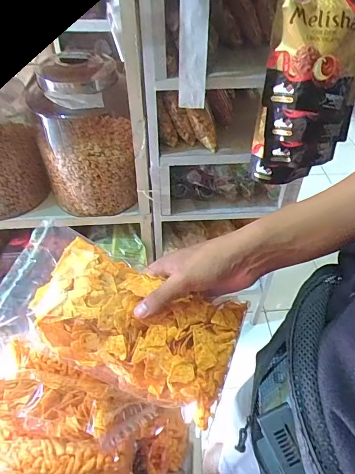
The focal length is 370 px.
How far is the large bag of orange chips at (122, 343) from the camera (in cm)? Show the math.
Endpoints: (35, 293), (228, 370)
Actual size: about 21.8 cm
Size in pixels = sqrt((228 - 35)^2 + (370 - 293)^2) = 208 px
Depth = focal length * actual size / size in pixels = 370 * 21.8 / 208 = 38.8 cm
